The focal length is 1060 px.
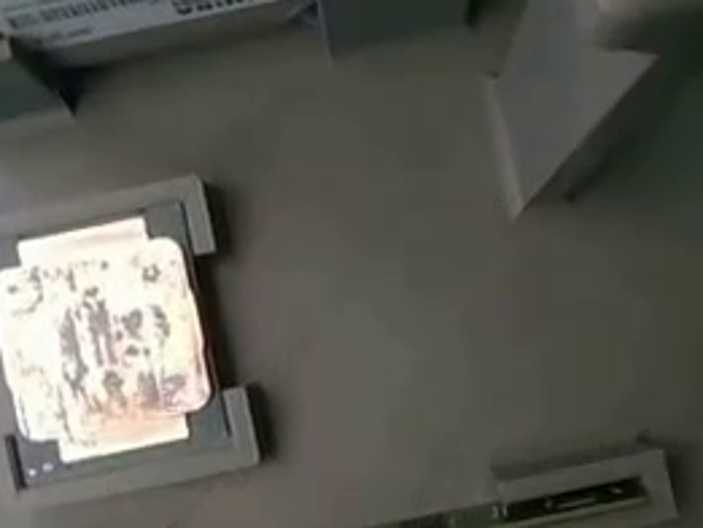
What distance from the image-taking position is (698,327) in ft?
0.788

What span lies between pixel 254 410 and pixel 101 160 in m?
0.068

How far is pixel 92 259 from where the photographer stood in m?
0.234

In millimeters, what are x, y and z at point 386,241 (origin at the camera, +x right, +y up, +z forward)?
(8, 5, 245)

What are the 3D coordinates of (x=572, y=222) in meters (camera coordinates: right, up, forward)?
(0.051, 0.009, 0.244)

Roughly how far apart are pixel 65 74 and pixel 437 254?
0.094 m

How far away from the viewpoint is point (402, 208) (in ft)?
0.806

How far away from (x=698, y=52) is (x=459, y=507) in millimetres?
139

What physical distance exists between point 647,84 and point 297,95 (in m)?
0.120

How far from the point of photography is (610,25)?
0.115 meters

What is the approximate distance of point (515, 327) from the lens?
0.242m

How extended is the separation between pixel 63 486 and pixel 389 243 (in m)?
0.090

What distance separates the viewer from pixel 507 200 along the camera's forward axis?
245 mm

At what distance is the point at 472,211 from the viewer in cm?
24.5

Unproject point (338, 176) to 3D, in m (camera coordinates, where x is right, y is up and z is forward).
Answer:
(-0.003, 0.020, 0.247)

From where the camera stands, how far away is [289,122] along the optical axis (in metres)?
0.248

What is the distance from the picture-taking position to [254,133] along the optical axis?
9.78 inches
